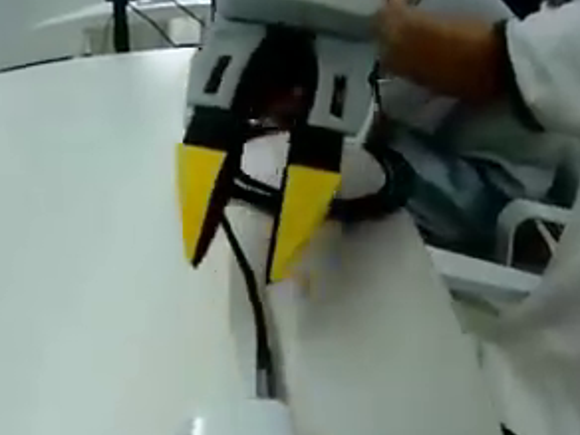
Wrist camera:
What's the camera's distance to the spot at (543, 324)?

33.0 cm

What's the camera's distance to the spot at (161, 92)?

47.8 cm

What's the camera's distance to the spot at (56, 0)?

391.2 cm

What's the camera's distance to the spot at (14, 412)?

13.3 cm

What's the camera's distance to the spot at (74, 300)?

19.0 cm

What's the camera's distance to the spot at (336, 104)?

18.5 cm

